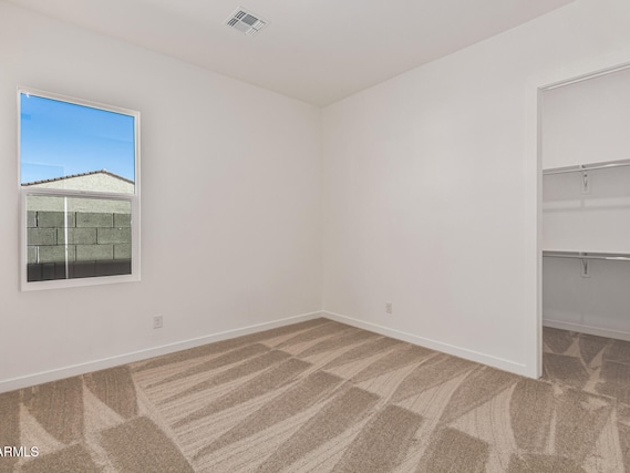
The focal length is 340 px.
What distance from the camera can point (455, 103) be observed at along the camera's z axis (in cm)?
326

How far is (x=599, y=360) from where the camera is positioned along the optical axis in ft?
10.1

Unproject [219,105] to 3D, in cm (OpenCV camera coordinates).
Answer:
(-103, -141, 367)

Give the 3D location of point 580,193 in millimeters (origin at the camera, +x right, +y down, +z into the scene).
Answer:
(3081, -502, 3957)

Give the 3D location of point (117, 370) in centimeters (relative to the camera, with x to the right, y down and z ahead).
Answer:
(-168, 114, 291)

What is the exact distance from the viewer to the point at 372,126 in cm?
403

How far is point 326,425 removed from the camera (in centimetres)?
209

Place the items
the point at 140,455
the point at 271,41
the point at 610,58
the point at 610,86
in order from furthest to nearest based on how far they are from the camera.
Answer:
1. the point at 610,86
2. the point at 271,41
3. the point at 610,58
4. the point at 140,455

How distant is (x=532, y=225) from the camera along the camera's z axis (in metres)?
2.75

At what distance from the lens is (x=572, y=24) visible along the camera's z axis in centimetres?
255

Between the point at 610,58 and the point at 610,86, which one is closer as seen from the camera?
the point at 610,58

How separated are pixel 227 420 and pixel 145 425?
0.49 m

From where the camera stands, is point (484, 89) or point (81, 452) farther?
point (484, 89)

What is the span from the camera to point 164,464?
1739 mm

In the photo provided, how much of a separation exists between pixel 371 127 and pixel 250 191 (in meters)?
1.61

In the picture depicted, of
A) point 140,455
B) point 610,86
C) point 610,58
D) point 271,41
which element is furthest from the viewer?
point 610,86

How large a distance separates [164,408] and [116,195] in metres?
1.84

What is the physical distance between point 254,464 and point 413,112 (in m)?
3.39

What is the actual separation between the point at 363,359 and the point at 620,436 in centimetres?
178

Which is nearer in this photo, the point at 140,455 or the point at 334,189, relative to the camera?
the point at 140,455

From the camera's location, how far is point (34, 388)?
101 inches

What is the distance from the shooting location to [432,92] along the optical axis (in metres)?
3.44

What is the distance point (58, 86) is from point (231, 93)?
159cm
